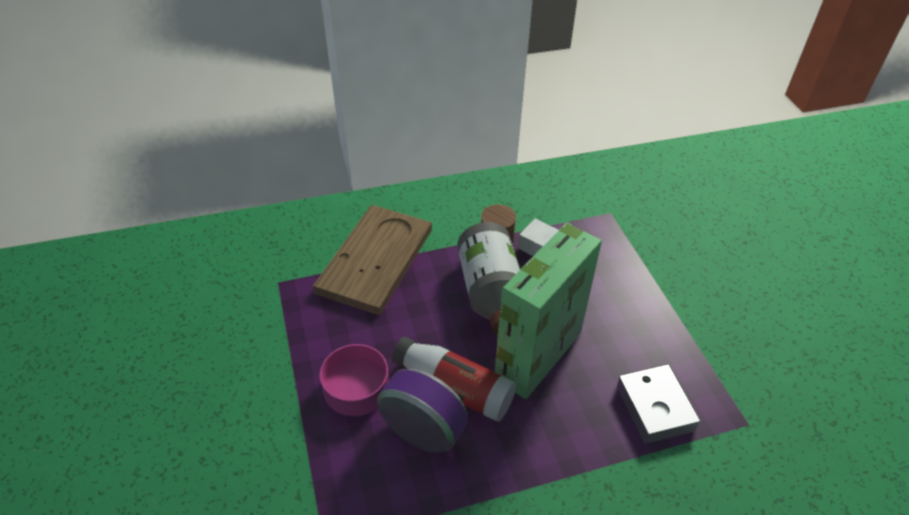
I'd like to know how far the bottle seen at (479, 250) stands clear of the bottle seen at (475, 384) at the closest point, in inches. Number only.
1.8
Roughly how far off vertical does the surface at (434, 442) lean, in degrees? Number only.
0
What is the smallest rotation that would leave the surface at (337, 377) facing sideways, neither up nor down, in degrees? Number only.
90
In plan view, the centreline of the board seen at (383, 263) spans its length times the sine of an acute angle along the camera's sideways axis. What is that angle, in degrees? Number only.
21
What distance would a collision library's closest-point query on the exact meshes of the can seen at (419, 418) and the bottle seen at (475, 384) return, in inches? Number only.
0.9
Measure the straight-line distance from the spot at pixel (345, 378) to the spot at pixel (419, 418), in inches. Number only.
5.0
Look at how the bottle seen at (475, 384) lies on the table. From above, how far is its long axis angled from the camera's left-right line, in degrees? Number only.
30
